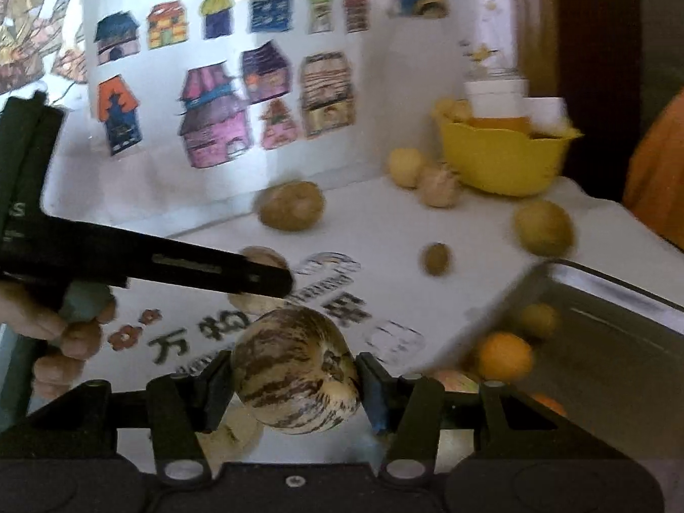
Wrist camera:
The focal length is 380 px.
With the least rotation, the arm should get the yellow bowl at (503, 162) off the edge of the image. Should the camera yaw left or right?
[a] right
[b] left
b
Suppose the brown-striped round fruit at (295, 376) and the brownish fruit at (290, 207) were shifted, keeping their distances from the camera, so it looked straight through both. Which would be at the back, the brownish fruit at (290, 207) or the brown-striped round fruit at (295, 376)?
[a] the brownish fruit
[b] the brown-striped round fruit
a
